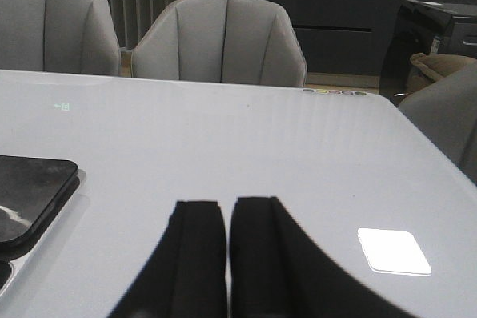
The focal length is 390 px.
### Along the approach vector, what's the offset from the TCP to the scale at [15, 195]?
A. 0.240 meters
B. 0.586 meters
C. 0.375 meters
A. 0.240 meters

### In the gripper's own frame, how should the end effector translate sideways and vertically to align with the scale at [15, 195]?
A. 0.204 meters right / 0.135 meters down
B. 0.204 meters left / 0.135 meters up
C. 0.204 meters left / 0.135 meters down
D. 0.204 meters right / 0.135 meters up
C. 0.204 meters left / 0.135 meters down

